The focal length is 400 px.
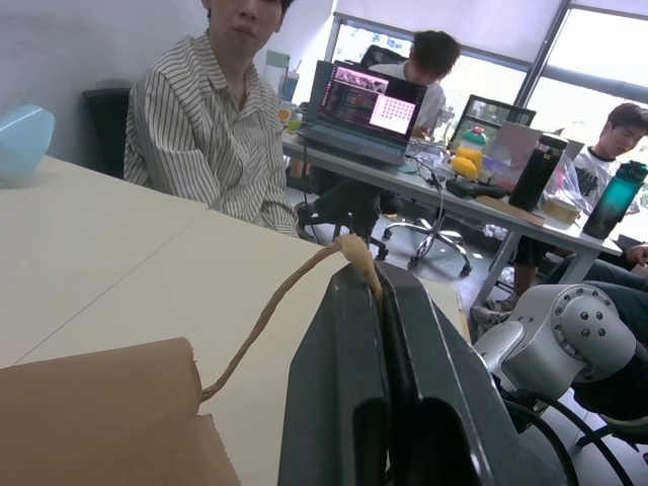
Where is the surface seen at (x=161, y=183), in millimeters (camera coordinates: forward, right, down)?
(819, -330, -128)

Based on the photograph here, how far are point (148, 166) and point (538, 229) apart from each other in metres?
1.016

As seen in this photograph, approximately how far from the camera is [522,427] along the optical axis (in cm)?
27.3

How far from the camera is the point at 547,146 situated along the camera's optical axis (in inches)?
44.54

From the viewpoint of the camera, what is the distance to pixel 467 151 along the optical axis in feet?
4.409

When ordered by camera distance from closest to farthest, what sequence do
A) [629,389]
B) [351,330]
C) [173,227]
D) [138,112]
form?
[351,330], [629,389], [173,227], [138,112]

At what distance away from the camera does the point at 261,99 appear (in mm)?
1002

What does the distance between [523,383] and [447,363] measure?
26.2cm

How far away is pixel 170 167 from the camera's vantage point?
2.639 feet

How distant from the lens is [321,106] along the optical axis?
1.395 m

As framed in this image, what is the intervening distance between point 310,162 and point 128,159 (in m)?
0.537

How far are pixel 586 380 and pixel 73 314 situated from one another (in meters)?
0.460

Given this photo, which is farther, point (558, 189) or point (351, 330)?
point (558, 189)

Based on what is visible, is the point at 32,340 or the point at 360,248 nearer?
the point at 360,248

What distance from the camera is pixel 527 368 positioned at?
10.97 inches

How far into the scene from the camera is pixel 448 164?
140.1cm

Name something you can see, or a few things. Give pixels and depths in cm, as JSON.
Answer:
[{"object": "laptop", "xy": [369, 96], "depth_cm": 134.2}]

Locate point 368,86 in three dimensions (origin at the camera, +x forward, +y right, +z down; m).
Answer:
(1.337, 0.154, -0.537)
